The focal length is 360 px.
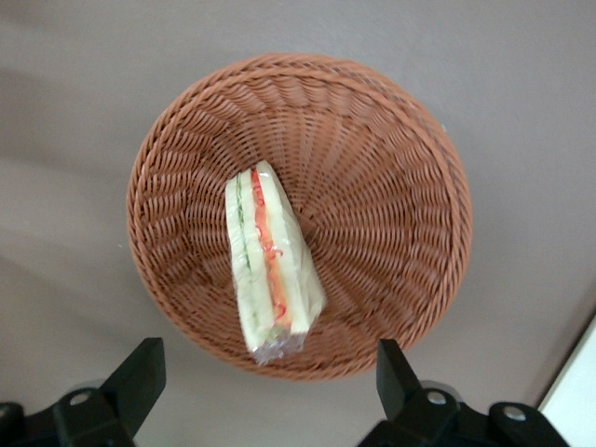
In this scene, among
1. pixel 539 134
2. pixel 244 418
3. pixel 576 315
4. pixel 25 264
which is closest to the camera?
pixel 539 134

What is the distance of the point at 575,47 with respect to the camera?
0.955ft

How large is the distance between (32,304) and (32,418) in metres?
0.398

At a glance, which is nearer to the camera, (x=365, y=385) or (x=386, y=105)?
(x=386, y=105)

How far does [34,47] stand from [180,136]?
16.7 cm

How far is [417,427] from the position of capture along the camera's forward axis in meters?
0.090

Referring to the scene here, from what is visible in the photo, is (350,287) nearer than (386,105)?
No

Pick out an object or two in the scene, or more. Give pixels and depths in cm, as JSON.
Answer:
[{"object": "basket", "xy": [391, 186], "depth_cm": 32.5}, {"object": "sandwich", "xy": [269, 265], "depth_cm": 27.2}]

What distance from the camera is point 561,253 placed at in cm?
34.7

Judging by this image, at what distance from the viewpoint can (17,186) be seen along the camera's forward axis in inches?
14.65

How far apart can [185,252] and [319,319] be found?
0.154 metres

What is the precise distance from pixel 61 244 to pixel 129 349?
145mm

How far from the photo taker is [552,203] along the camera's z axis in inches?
13.09

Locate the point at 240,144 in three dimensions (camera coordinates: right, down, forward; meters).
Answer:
(-0.054, -0.075, 0.325)

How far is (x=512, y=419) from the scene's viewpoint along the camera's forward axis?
92 millimetres

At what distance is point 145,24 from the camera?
1.022 feet

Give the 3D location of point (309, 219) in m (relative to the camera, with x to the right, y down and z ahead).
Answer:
(0.009, -0.009, 0.340)

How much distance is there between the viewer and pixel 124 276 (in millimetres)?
397
